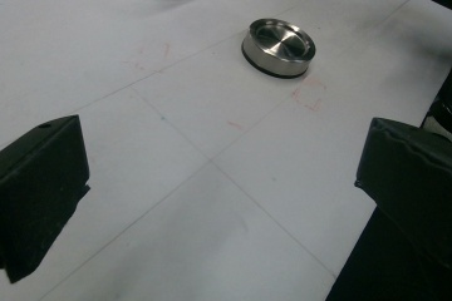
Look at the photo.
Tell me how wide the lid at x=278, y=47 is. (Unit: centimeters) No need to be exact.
Somewhere near 7 cm.
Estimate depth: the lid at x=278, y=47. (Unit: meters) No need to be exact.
I'd estimate 0.26 m.
